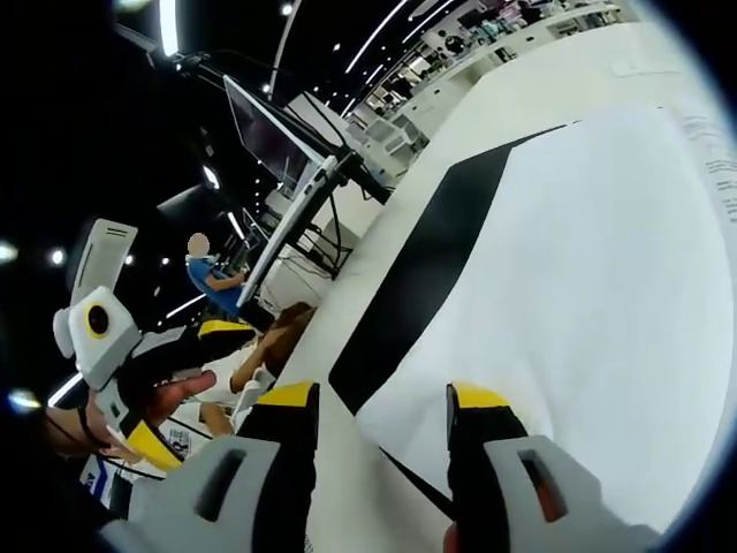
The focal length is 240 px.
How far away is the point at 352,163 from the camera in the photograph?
456mm

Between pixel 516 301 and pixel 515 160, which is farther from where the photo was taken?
pixel 515 160

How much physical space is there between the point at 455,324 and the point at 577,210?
4.37 inches

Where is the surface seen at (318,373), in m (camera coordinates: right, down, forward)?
(-0.069, 0.108, 0.265)

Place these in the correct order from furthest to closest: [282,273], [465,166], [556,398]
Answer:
1. [282,273]
2. [465,166]
3. [556,398]

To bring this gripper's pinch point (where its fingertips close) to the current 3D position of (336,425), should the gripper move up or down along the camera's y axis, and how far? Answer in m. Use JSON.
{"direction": "down", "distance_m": 0.062}

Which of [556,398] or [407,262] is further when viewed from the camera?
[407,262]

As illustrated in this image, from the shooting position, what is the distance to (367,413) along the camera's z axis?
160mm

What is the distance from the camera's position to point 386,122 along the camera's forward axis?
253.4cm

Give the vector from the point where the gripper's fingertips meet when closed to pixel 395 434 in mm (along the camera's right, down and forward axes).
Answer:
(7, 32, 3)

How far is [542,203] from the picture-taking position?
13.8cm

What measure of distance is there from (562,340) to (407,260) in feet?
0.605

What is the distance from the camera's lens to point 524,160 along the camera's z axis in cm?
18.0

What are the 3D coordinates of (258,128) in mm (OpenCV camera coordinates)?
(-211, -272, 331)

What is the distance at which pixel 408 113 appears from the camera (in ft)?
7.460

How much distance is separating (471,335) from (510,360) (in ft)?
0.107

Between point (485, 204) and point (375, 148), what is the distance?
10.890 ft

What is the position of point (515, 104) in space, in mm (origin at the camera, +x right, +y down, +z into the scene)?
(222, -287, 267)

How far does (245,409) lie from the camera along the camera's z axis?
82.5cm

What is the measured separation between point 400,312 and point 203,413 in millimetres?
836

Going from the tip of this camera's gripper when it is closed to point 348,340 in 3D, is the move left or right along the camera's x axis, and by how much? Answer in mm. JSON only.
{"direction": "left", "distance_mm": 36}

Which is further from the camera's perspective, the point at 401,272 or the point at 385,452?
the point at 401,272

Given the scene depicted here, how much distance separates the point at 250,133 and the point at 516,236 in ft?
1.658

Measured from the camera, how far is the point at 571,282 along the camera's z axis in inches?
3.71

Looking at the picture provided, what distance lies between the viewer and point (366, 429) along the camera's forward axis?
0.152m

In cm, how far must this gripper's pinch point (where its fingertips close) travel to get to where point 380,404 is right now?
3.8

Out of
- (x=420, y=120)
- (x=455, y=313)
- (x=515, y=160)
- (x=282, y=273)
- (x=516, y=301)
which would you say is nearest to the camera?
(x=516, y=301)
